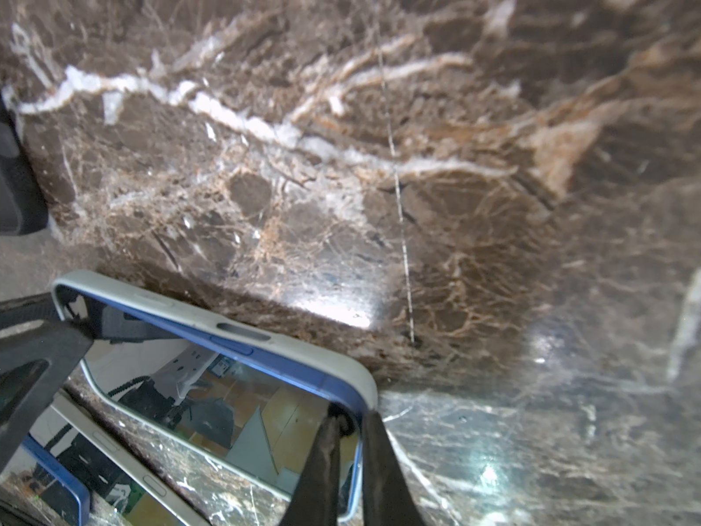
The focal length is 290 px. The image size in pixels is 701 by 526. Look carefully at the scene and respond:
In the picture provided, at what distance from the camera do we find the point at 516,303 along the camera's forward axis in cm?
8.0

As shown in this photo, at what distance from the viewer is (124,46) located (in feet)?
0.301

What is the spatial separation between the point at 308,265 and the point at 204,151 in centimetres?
4.8

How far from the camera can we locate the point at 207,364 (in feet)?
0.435

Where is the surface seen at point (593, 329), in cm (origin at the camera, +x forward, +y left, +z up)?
(7.5, -6.3, -1.6)

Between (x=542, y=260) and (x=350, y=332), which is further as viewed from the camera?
(x=350, y=332)

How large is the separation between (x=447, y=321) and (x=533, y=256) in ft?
0.093

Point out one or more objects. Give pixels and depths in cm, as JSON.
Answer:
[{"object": "pale grey phone case", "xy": [309, 356], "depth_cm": 10.1}]

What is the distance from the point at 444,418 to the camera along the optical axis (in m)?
0.101

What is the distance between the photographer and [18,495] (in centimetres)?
33.5

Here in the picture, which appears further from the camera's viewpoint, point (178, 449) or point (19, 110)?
point (178, 449)

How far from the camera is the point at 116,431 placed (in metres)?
0.191

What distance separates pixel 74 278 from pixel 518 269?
171 mm

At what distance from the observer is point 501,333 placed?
8.4 centimetres

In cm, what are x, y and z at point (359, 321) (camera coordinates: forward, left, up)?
(9.9, -0.3, -1.8)

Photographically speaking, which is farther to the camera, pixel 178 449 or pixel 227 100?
pixel 178 449

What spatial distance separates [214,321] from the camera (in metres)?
0.112

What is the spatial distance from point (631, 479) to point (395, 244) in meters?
0.095
